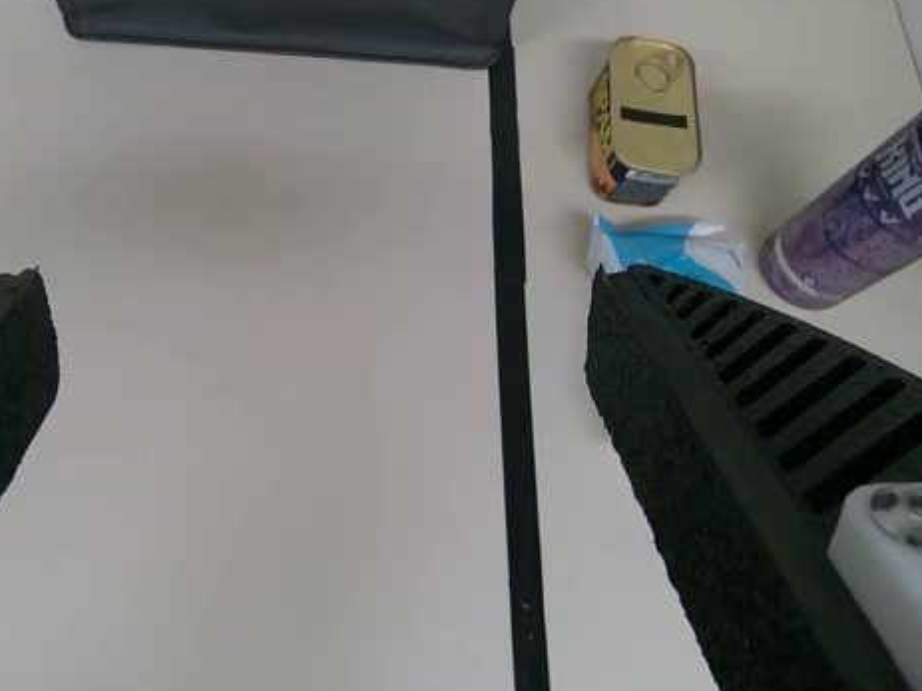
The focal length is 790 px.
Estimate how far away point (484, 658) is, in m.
0.385
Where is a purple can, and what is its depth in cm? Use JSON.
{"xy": [891, 208], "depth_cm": 38.1}
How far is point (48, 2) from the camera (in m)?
0.536
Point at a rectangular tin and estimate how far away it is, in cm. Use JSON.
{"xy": [652, 120], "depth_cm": 47.3}
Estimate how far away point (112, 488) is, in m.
0.406
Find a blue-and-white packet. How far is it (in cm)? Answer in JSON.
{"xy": [676, 249], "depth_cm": 43.8}
